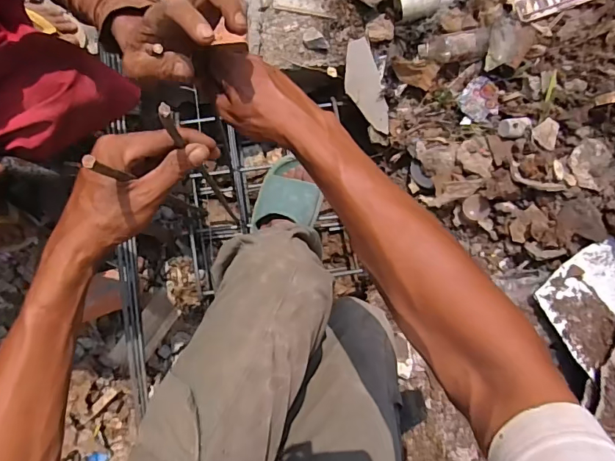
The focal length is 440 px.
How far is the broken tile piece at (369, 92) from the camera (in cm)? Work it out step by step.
Opposite edges: (362, 37), (384, 134)
Physical span ~ 20.2 cm
Span in the image = sqrt((384 - 362)**2 + (134 - 37)**2) = 99 px
Distance = focal length * physical span / span in the image = 440 * 20.2 / 99 = 89.8 cm
